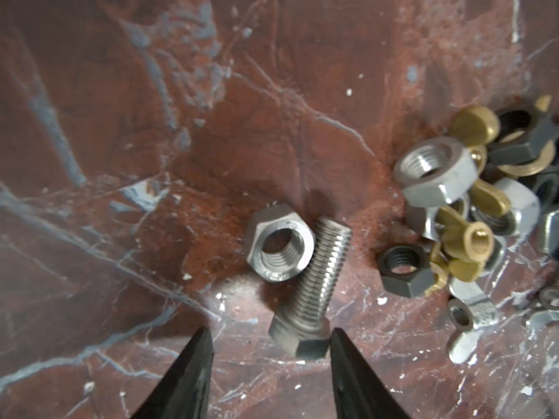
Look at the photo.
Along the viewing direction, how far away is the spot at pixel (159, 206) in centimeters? Approximately 7.7cm
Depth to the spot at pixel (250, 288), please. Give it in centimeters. Approximately 10.0cm
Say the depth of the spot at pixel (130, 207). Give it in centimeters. Approximately 7.4cm
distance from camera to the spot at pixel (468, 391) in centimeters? Approximately 20.2cm
